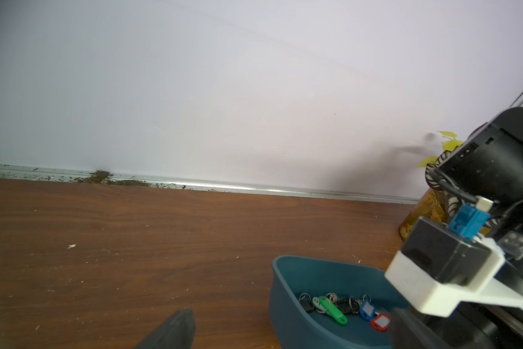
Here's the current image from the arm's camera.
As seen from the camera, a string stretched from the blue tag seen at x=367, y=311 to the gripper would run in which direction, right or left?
left
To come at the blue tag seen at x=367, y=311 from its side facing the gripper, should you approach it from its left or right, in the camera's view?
left
